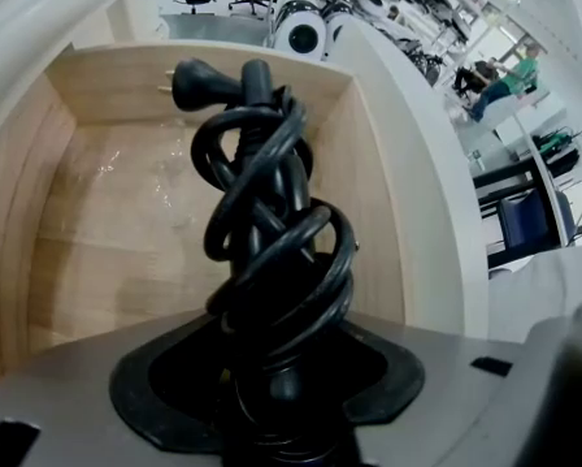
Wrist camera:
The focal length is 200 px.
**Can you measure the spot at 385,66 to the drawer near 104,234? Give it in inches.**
roughly 9.3 inches

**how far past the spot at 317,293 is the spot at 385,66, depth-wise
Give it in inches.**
roughly 1.1 inches

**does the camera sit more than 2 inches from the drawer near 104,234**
yes

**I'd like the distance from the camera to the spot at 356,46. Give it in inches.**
roughly 4.8 inches

